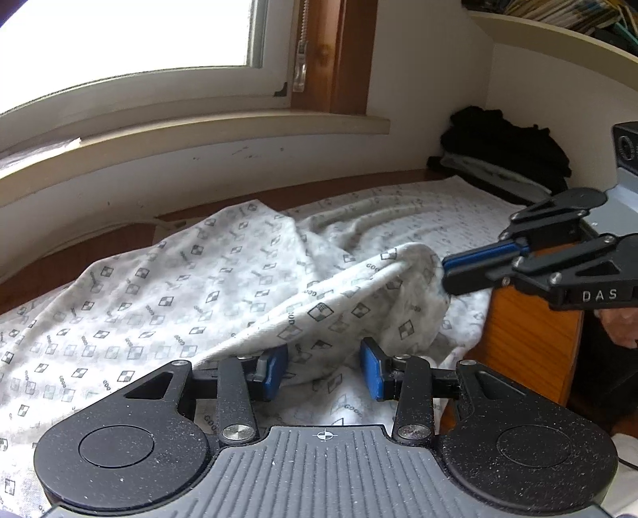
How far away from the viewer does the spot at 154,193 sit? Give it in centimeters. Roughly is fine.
30 centimeters
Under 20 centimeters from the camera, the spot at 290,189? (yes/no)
no
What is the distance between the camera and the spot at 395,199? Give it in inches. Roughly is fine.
16 inches
